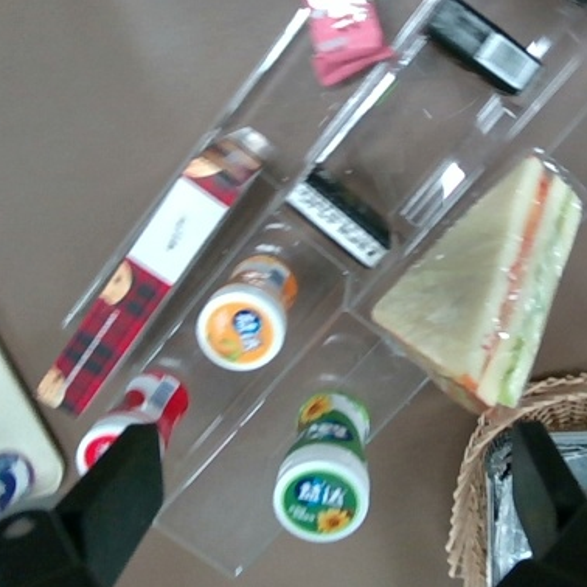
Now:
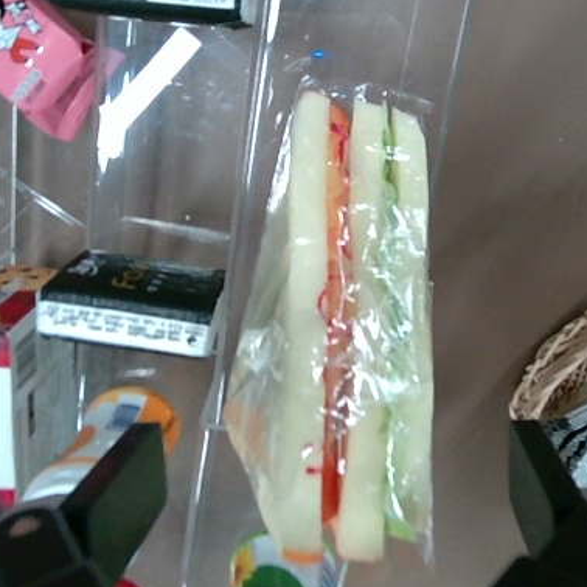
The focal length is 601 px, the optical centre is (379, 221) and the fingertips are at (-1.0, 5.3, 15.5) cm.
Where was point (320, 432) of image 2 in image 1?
[492, 332]
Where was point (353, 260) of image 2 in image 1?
[530, 258]
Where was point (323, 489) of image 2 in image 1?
[485, 360]
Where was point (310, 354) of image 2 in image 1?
[500, 292]
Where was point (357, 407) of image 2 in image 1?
[506, 331]
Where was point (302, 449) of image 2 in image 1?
[483, 335]
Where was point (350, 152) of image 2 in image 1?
[546, 203]
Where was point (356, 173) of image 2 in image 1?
[545, 215]
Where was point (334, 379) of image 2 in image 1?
[505, 311]
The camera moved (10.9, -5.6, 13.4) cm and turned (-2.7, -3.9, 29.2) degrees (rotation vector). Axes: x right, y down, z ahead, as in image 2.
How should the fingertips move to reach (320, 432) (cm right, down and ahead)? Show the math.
Same point in image 1: (492, 332)
Lens distortion: small
With the camera's turn undone = (492, 332) rotated by (2.7, 3.9, -29.2) degrees = (566, 226)
Parallax in x = 566 - 320 = 246 px
Pixels from centre = 566 - 379 = 187 px
Depth = (focal length × move right - pixels from centre × move ahead) / parallax = (601 × 10.9 - 187 × 13.4) / 246 = (6550.9 - 2505.8) / 246 = 4045.1 / 246 = 16.4 cm
Right of the camera = (x - centre x) × depth / focal length = (320 - 379) × 16.4 / 601 = -1.6 cm
Down from the camera = (y - centre y) × depth / focal length = (432 - 221) × 16.4 / 601 = 5.8 cm
From the fingertips = (right, down, depth) - fingertips = (-1.6, 5.8, 16.4) - (-1.0, 5.3, 15.5) = (-0.6, 0.5, 0.9) cm
Between the fingers? maybe
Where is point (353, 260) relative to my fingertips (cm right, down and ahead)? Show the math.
Same point in image 1: (530, 258)
Lens distortion: small
With the camera's turn undone = (530, 258) rotated by (2.7, 3.9, -29.2) degrees = (565, 141)
Parallax in x = 565 - 353 = 212 px
Pixels from centre = 565 - 379 = 186 px
Depth = (focal length × move right - pixels from centre × move ahead) / parallax = (601 × 10.9 - 186 × 13.4) / 212 = (6550.9 - 2492.4) / 212 = 4058.5 / 212 = 19.1 cm
Right of the camera = (x - centre x) × depth / focal length = (353 - 379) × 19.1 / 601 = -0.8 cm
Down from the camera = (y - centre y) × depth / focal length = (260 - 221) × 19.1 / 601 = 1.2 cm
From the fingertips = (right, down, depth) - fingertips = (-0.8, 1.2, 19.1) - (-1.0, 5.3, 15.5) = (0.2, -4.1, 3.6) cm
Between the fingers? no
